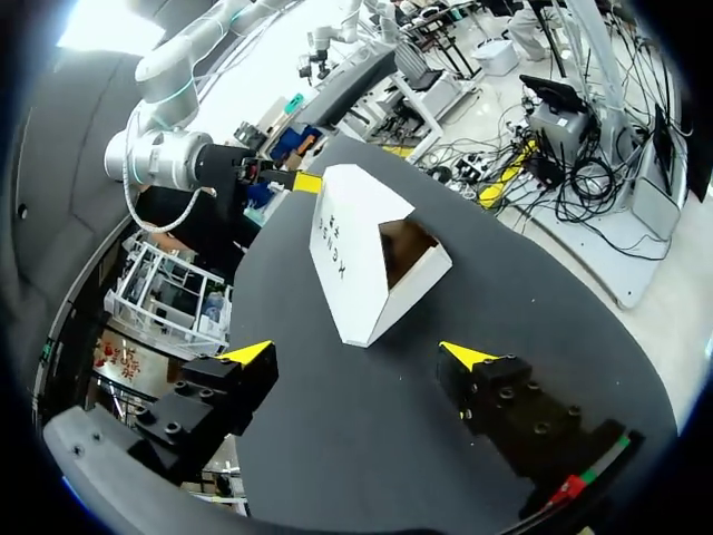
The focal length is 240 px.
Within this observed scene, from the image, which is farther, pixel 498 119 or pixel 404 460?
pixel 498 119

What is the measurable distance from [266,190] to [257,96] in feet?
6.45

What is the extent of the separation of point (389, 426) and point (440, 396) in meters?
0.07

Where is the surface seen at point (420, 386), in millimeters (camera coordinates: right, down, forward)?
(60, 120, 199)

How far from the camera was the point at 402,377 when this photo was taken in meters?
0.22

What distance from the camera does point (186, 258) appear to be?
3276 millimetres

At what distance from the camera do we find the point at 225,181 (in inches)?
10.84

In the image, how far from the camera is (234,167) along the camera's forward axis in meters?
0.27

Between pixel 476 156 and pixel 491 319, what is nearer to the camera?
pixel 491 319

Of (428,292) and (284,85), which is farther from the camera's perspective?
(284,85)

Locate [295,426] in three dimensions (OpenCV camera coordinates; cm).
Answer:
(-9.5, 24.9, 28.4)

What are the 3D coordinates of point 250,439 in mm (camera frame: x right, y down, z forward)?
(-228, 374, 350)

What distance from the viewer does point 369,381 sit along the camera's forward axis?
242mm

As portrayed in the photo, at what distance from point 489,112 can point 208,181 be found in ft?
5.97

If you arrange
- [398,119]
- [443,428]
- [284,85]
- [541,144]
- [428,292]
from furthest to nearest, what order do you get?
[284,85]
[398,119]
[541,144]
[428,292]
[443,428]

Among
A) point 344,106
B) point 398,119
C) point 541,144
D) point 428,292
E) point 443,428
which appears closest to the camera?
point 443,428

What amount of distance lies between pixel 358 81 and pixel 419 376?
4.729 feet

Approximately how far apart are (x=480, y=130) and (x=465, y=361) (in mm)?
1705

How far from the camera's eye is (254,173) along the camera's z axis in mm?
277

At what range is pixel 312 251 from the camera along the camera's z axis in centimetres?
35.4

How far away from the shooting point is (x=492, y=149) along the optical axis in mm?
1143

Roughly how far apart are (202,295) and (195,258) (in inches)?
38.18

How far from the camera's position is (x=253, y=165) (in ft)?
0.90
